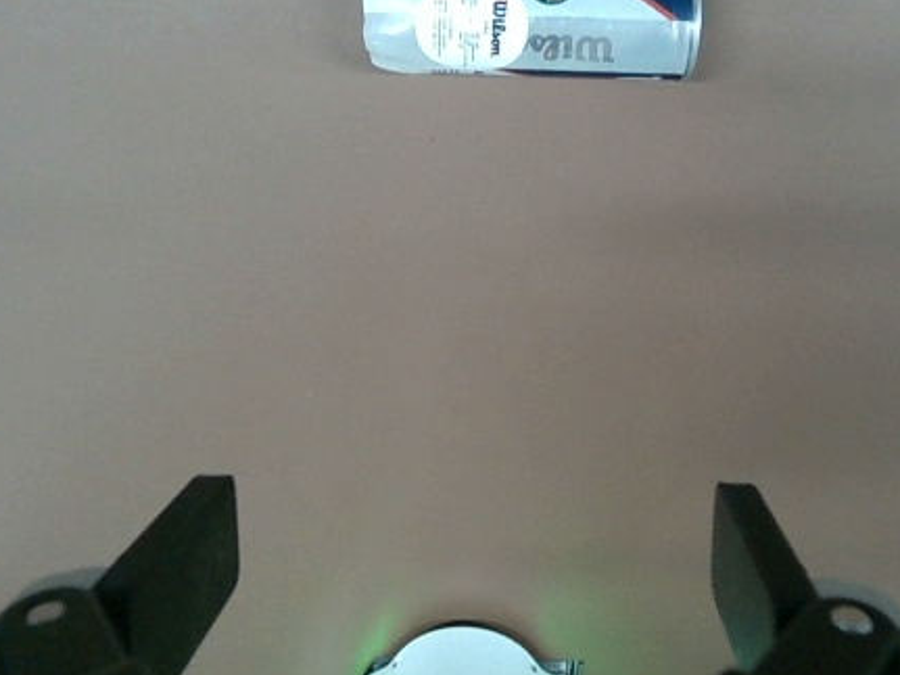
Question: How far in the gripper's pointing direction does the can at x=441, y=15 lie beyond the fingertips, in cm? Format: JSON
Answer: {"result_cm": 35.5}

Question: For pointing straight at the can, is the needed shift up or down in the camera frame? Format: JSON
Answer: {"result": "up"}

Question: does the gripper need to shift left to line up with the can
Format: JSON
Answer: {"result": true}

